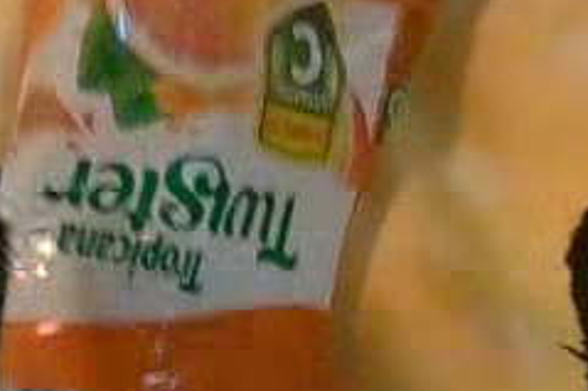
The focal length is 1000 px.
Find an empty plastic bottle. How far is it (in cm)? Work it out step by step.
Location: (215, 106)
Endpoints: (6, 161), (339, 247)
Span in pixels = √((339 - 6)² + (247 - 161)²) = 344 px
Real span ≈ 4.9 cm
Distance from the camera = focal length × real span / span in pixels = 1000 × 4.9 / 344 = 14.2 cm
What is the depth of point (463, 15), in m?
0.165
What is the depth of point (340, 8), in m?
0.138
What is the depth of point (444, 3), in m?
0.166
